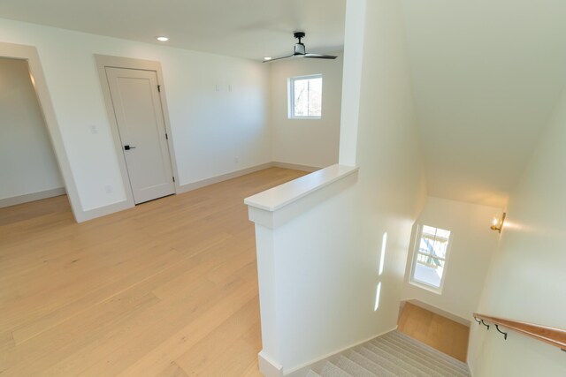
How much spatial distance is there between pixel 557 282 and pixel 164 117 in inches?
188

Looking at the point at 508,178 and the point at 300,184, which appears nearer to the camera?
the point at 300,184

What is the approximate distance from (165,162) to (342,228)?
3621 millimetres

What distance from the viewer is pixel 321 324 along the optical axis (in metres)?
1.77

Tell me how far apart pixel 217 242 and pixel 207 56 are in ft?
11.5

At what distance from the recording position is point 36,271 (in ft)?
8.14

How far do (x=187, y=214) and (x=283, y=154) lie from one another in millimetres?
3170

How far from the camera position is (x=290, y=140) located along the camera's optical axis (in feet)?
19.9

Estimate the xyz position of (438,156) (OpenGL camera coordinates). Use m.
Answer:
(2.18, 0.45, -3.55)

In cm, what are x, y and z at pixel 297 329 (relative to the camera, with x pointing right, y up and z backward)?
(9, -84, -149)

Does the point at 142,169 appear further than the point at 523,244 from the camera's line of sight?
Yes

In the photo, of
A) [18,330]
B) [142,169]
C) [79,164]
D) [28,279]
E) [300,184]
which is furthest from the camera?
[142,169]

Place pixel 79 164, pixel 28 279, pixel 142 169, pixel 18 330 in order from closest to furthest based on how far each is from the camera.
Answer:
pixel 18 330 < pixel 28 279 < pixel 79 164 < pixel 142 169

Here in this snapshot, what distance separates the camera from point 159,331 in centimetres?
179

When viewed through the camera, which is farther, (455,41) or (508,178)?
(508,178)

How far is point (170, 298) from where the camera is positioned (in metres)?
2.10

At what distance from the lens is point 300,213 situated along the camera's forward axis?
129 cm

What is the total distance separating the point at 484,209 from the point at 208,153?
520 cm

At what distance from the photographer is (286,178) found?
5.42 metres

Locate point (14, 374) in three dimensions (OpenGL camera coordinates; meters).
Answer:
(-1.60, -1.12, -1.51)

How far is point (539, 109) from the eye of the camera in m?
2.28

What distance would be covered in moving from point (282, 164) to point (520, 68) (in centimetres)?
476

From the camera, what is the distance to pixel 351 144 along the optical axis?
67.2 inches
